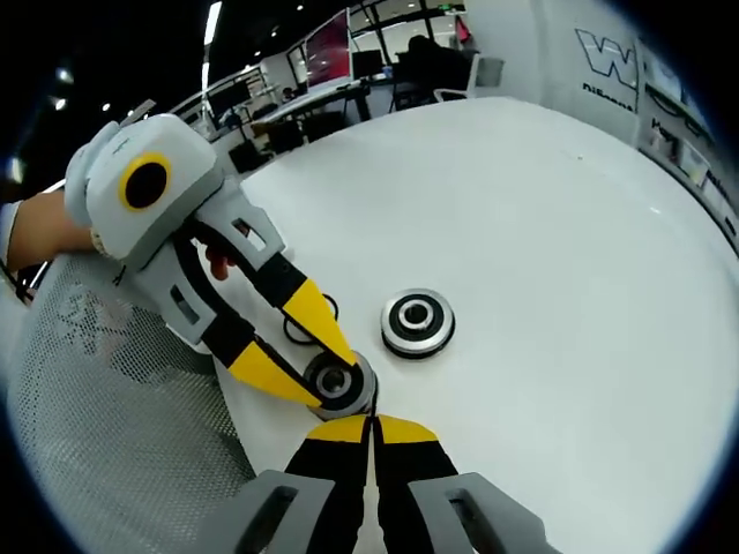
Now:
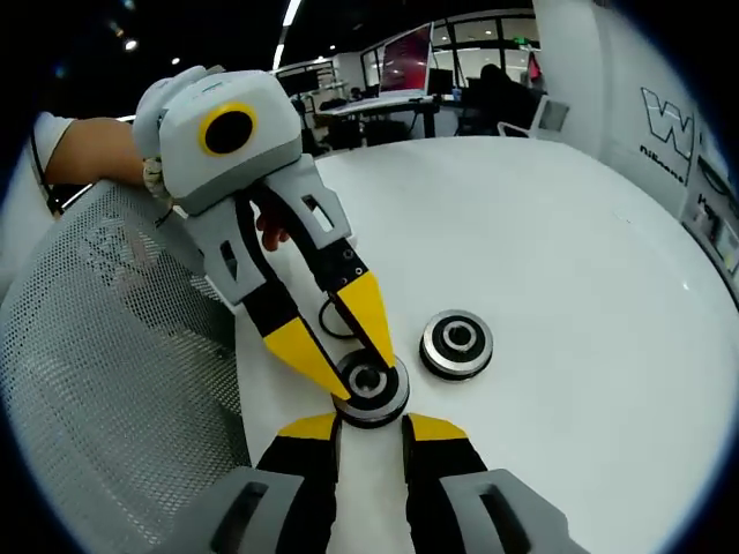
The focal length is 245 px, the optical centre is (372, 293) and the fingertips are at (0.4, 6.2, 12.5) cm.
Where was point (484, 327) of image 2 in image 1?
[440, 299]
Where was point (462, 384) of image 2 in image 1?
[429, 361]
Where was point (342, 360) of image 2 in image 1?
[308, 367]
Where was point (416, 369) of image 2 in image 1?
[382, 356]
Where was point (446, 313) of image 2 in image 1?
[399, 295]
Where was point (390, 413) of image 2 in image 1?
[362, 406]
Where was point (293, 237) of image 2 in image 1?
[236, 262]
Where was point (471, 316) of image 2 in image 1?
[425, 292]
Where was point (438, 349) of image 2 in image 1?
[397, 332]
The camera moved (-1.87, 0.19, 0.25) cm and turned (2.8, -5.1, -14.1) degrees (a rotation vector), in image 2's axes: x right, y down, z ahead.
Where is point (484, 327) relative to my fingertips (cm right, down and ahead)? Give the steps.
Match in image 1: (440, 299)
Lens distortion: too large to triangulate
Depth ≈ 13.5 cm
Right of the camera ≈ 6.7 cm
Down from the camera ≈ 2.0 cm
From the fingertips = (right, down, depth) - fingertips = (6.7, 2.0, 13.5) - (0.4, 6.2, 12.5) = (6.3, -4.2, 1.0) cm
Between the fingers? no
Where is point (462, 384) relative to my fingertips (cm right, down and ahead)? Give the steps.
Match in image 1: (429, 361)
Lens distortion: too large to triangulate
Depth ≈ 13.1 cm
Right of the camera ≈ 5.3 cm
Down from the camera ≈ 5.4 cm
From the fingertips = (right, down, depth) - fingertips = (5.3, 5.4, 13.1) - (0.4, 6.2, 12.5) = (4.9, -0.8, 0.6) cm
Between the fingers? maybe
